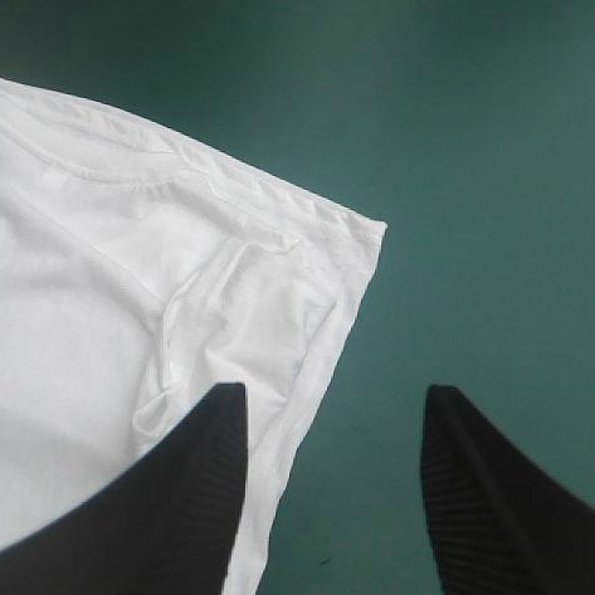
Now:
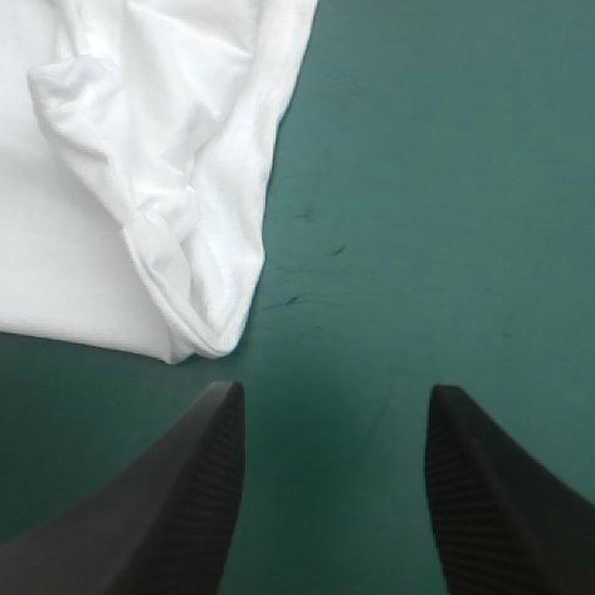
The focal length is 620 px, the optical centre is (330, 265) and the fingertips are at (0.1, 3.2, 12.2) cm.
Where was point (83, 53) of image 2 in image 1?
[166, 385]
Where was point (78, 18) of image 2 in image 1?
[167, 349]
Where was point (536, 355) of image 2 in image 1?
out of view
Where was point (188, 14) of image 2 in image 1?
[247, 364]
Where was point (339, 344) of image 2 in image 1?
out of view
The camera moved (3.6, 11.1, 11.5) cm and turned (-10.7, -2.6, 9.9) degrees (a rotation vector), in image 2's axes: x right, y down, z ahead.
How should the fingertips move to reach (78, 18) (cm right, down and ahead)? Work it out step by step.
Same point in image 1: (167, 349)
Lens distortion: small
With the camera's turn undone = (167, 349) rotated by (10.7, 2.6, -9.9) degrees = (205, 257)
Disparity in y = 257 - 18 = 239 px
Pixels from centre = 257 - 265 = -8 px
Depth = (focal length * move down - pixels from centre * move ahead) / disparity = (620 * 11.1 - (-8) * 11.5) / 239 = (6882 - (-92)) / 239 = 6974 / 239 = 29.2 cm
Right of the camera ≈ -11.7 cm
Down from the camera ≈ -11.5 cm
From the fingertips = (right, down, depth) - fingertips = (-11.7, -11.5, 29.2) - (0.1, 3.2, 12.2) = (-11.8, -14.7, 17.0) cm
Is that point where the fingertips would close? no
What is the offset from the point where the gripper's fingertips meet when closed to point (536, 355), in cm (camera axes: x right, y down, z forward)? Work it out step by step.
Same point in image 1: out of view, so can't triangulate
Depth by eye ≈ 29.0 cm
Right of the camera = (x - centre x) * depth / focal length = (536 - 330) * 29.0 / 620 = 9.6 cm
Down from the camera = (y - centre y) * depth / focal length = (355 - 265) * 29.0 / 620 = 4.2 cm
From the fingertips = (right, down, depth) - fingertips = (9.6, 4.2, 29.0) - (0.1, 3.2, 12.2) = (9.5, 1.0, 16.8) cm
Is that point where the fingertips would close? no
